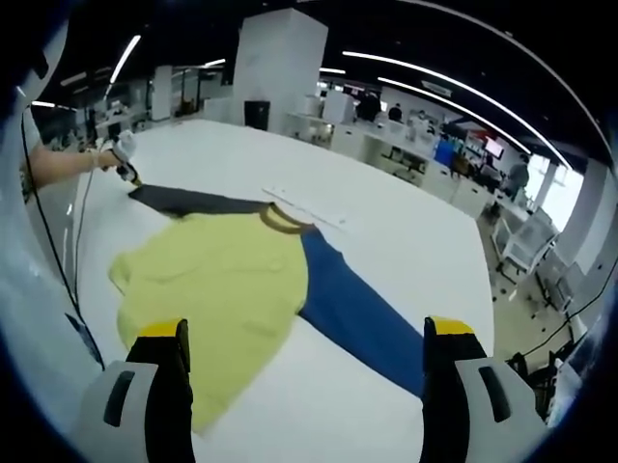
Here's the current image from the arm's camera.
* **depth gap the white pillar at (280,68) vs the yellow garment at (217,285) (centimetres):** 195.2
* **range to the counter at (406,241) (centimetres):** 49.5
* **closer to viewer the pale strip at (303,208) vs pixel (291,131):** pale strip at (303,208)
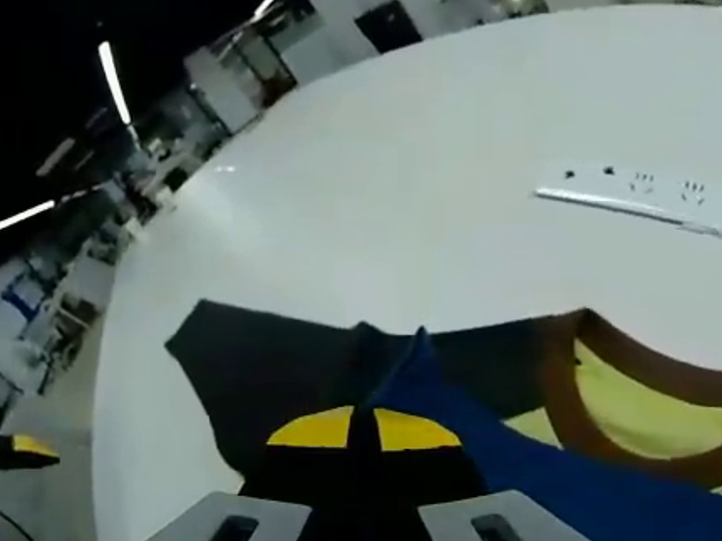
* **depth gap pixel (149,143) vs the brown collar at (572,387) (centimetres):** 419.6
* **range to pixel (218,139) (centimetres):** 479.2
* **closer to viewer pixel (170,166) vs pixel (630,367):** pixel (630,367)
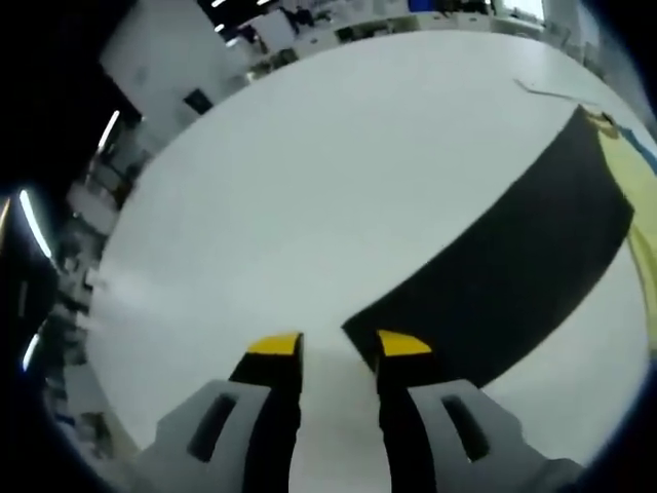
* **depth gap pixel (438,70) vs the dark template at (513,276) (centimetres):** 15.9
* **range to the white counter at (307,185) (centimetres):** 21.7
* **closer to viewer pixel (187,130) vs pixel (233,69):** pixel (187,130)
